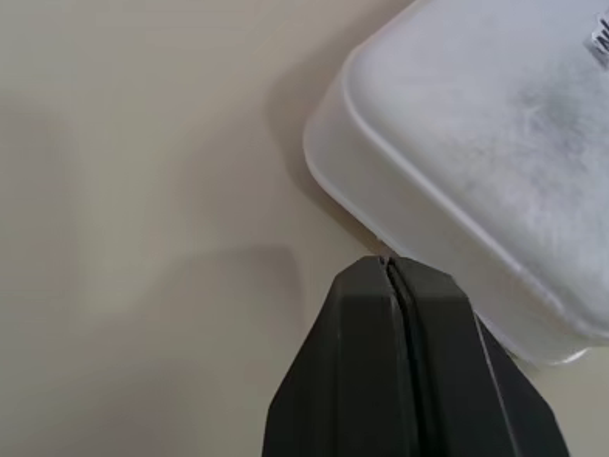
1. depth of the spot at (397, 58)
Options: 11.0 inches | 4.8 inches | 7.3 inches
4.8 inches
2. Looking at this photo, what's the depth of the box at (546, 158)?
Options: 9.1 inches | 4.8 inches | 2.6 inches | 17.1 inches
4.8 inches
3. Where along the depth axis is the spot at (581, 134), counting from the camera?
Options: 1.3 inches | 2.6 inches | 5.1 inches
5.1 inches
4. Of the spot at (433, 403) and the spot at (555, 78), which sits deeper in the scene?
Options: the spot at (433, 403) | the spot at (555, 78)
the spot at (555, 78)
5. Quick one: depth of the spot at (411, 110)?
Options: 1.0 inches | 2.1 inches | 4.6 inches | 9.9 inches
4.6 inches
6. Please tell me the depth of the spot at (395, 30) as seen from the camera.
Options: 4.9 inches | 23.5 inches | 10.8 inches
4.9 inches
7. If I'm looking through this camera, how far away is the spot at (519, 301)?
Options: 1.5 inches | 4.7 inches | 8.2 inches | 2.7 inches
4.7 inches
